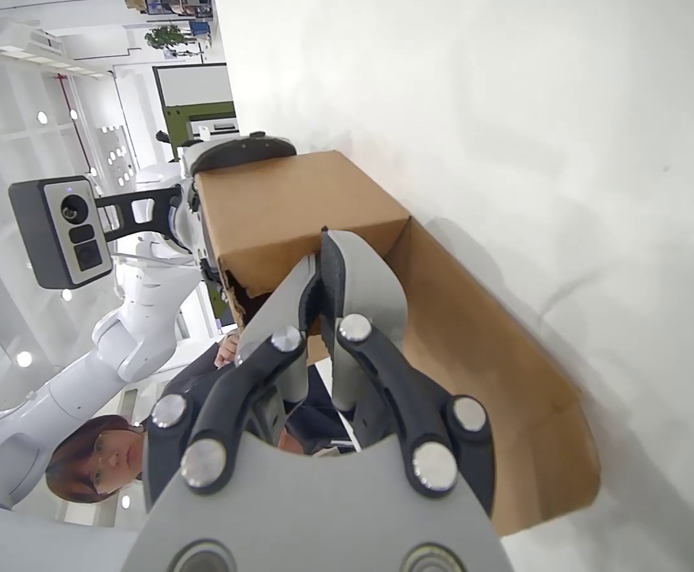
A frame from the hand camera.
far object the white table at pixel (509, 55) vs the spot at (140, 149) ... The spot at (140, 149)
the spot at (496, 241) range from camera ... 0.08 m
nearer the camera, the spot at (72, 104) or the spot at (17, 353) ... The spot at (17, 353)
